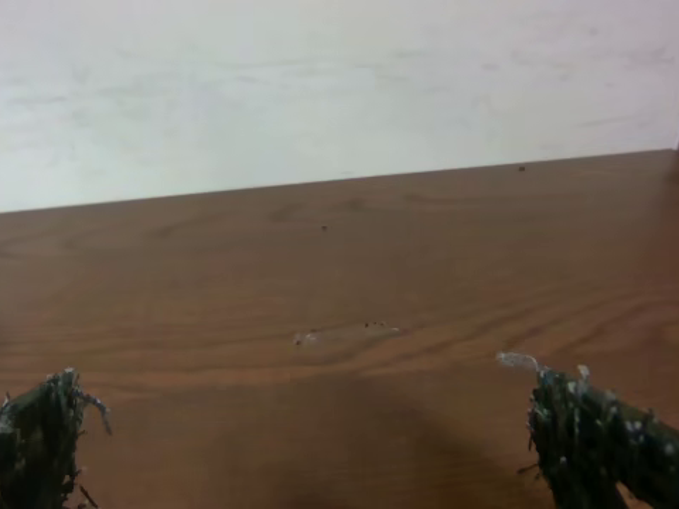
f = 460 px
Under 100 cm from the camera, the pale wall at column 269, row 71?
Answer: yes
Can you estimate how far the point at column 324, row 187 is from the pale wall at column 269, row 71? Use a full sentence.
Answer: Going straight from the pale wall at column 269, row 71 to the point at column 324, row 187 covers 15.5 cm.
Using depth, how far is the point at column 635, row 448 from the point at column 360, row 345? Use a full sentence.
Answer: Between the point at column 635, row 448 and the point at column 360, row 345, the distance is 27.9 cm.
How far is the point at column 360, row 345 from me, looking through this camera? Use a full sentence.
Answer: The range from the camera to the point at column 360, row 345 is 34.7 cm.
Say the depth of the point at column 14, row 280. Use a full sentence.
Answer: The camera sees the point at column 14, row 280 at a depth of 42.7 cm.
What's the straight distance from the point at column 330, row 202 over to the point at column 14, row 280? Use a full sentence.
Answer: Between the point at column 330, row 202 and the point at column 14, row 280, the distance is 34.9 cm.
Estimate how far the point at column 62, row 103 lies from the point at column 439, row 92 in the physical scene. Use a full sentence.
Answer: The real-world distance between the point at column 439, row 92 and the point at column 62, row 103 is approximately 44.6 cm.
Distance of the point at column 439, row 92 from the lens? Use a full sentence.
Answer: The range from the camera to the point at column 439, row 92 is 56.1 cm.
